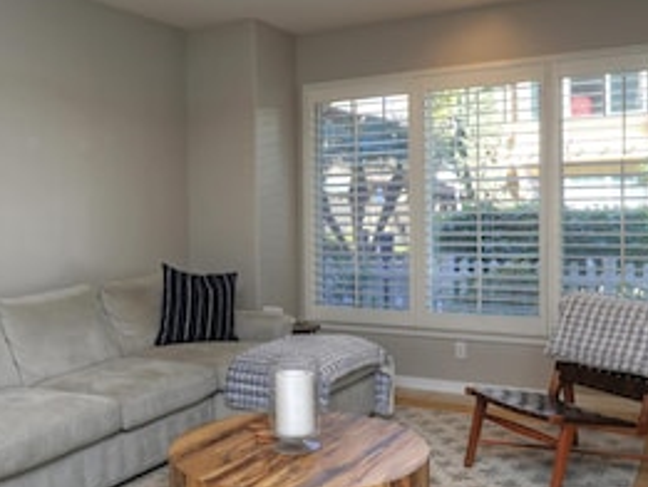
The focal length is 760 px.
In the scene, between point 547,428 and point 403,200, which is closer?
point 547,428

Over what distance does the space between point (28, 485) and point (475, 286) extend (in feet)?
10.8

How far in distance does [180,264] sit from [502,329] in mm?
2339

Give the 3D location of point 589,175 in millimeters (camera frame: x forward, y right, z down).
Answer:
(4955, 1660, -436)

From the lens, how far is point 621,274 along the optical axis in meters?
4.89

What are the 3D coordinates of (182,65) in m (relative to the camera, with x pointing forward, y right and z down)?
(5.64, -1.08, -1.34)

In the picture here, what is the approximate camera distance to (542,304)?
16.8ft

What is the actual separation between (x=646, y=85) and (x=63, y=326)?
12.4ft

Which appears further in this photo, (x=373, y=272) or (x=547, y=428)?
(x=373, y=272)

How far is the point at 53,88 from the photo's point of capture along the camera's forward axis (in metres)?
4.48

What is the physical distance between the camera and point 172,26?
5477 mm

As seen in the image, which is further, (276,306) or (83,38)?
(276,306)

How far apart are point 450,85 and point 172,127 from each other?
202 cm

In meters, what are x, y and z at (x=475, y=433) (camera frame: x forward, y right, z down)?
(3.91, 0.75, 0.95)

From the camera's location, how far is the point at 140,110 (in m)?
5.22

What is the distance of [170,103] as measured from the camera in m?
5.51

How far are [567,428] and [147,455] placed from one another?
1972 mm

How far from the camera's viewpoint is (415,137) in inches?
216

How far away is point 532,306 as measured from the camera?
517 cm

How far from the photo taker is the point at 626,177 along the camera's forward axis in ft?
16.0

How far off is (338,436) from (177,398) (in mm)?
1105
